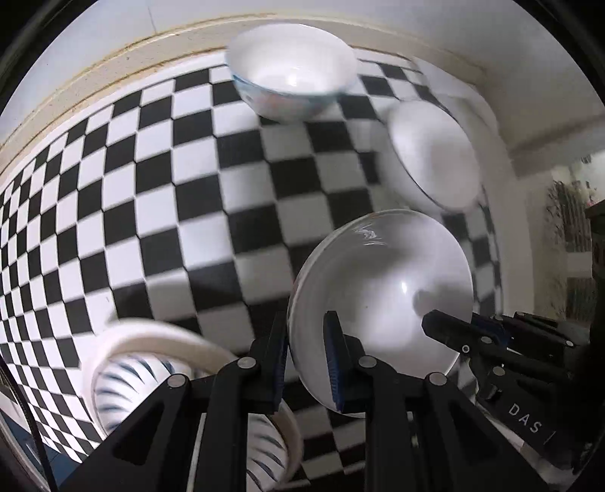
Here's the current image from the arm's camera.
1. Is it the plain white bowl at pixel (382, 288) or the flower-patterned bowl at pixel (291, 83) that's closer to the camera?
the plain white bowl
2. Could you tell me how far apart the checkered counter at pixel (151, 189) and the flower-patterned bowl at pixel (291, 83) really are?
18.3 cm
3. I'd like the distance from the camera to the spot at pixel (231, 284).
18.4 cm
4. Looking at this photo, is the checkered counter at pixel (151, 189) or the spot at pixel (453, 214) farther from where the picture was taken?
the spot at pixel (453, 214)
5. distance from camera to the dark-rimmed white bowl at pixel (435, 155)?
16.7 cm
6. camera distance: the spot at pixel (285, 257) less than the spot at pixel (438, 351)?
no
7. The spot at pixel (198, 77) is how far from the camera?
18.5 cm
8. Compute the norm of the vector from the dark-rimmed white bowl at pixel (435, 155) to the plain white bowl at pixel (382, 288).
12.9 cm
